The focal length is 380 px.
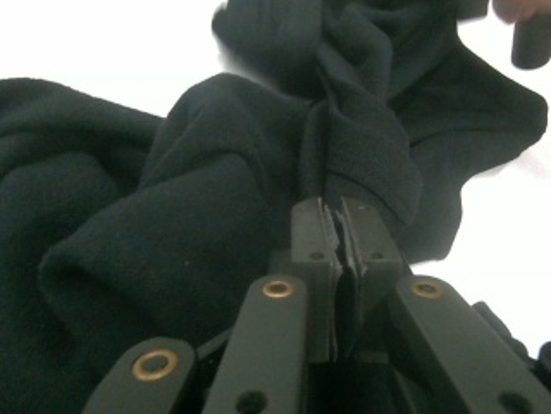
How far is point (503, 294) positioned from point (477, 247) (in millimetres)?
31

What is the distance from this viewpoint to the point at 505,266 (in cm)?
22.7

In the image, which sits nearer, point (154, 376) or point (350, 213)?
point (154, 376)

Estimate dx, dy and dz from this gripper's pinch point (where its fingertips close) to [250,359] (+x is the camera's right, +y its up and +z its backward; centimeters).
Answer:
(-1.9, -1.5, 5.7)

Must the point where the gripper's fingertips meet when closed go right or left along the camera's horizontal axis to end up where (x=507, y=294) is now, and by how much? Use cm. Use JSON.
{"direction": "right", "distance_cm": 12.5}

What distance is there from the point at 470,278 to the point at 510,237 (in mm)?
53

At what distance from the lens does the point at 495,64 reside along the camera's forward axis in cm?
32.7

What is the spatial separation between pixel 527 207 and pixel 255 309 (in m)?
0.27

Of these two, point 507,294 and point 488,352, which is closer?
point 488,352

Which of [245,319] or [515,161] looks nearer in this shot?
[245,319]

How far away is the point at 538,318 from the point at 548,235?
67 millimetres

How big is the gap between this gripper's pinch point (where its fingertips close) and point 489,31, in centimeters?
35.5

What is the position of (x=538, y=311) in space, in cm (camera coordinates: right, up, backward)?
(16.3, -6.5, -22.2)

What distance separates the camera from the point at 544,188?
10.76 inches

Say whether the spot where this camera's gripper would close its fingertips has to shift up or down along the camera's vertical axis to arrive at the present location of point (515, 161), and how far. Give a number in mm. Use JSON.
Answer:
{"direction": "up", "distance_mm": 42}

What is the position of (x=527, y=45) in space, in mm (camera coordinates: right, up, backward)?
(160, 102, -228)

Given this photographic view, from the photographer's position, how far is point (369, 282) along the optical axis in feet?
0.25

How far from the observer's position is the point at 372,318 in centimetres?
7.9

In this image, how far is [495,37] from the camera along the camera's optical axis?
0.35 metres

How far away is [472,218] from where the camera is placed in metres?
0.23

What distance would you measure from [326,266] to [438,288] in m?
0.02

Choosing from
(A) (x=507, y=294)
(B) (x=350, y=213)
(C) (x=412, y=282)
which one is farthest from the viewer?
(A) (x=507, y=294)

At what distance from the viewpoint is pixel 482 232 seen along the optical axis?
0.761 feet

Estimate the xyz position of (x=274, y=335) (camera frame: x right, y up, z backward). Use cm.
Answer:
(0.0, -2.1, -6.0)

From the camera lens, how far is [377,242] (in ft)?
0.28

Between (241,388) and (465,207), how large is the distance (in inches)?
8.87

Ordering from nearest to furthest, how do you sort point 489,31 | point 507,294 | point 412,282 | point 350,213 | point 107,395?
point 107,395
point 412,282
point 350,213
point 507,294
point 489,31
